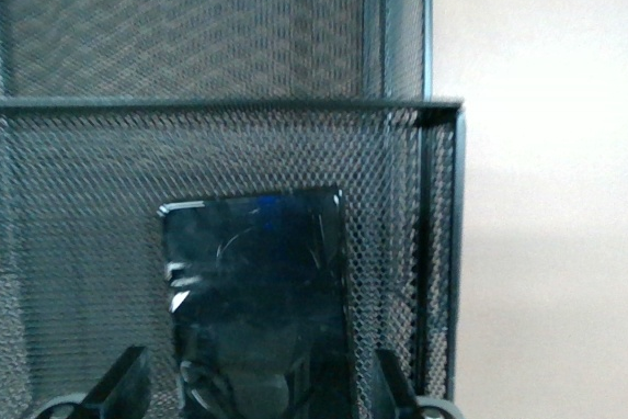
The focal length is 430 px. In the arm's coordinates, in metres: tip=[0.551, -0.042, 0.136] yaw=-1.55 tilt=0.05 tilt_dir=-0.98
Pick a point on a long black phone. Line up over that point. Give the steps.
Long black phone: pixel (257, 306)
Going straight down, the gripper lands at: (264, 362)
Gap right in the image ≈ -0.002 m
Gap up in the image ≈ 0.022 m
Image right, in the arm's axes = (cos(yaw), sin(yaw)) = (cos(-1.55), sin(-1.55)) = (0.021, -1.000)
Image up, in the arm's axes = (-sin(yaw), cos(yaw)) = (1.000, 0.021)
Move = gap right * image right + gap up * image up = -0.002 * (0.021, -1.000) + 0.022 * (1.000, 0.021) = (0.022, 0.002) m
Goal = tip + move = (0.551, -0.042) + (0.022, 0.002) = (0.573, -0.040) m
Distance to move = sqrt(0.022^2 + 0.002^2) = 0.022 m
Lined up to begin with (within 0.02 m)? 0.022 >= 0.02, so no
